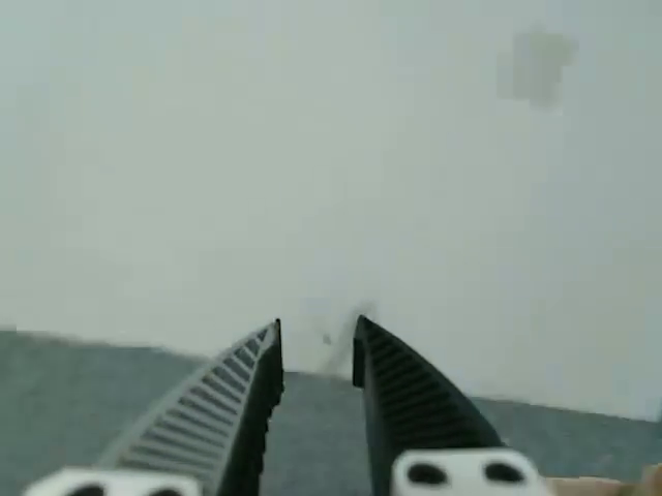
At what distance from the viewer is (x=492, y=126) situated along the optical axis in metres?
0.399

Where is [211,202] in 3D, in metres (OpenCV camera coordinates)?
(-0.102, -0.040, 0.426)

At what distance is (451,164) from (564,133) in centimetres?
9.7

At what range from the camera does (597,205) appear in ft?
1.445

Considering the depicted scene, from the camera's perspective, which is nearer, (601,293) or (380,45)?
(380,45)

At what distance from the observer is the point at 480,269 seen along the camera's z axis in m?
0.482

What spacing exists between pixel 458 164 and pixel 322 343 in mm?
231

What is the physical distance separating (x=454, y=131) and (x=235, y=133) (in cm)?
18.4

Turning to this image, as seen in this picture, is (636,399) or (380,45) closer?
(380,45)

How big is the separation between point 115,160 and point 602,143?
41.7 cm

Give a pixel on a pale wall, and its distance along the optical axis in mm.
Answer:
(311,155), 405 mm

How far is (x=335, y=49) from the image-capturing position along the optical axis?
352 millimetres

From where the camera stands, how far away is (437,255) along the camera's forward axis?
47.3cm

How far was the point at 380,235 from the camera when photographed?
1.502 ft

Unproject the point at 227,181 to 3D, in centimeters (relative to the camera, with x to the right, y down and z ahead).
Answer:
(-8.5, -5.7, 41.4)

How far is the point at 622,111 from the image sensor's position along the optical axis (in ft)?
1.292

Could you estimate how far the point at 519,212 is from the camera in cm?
44.4
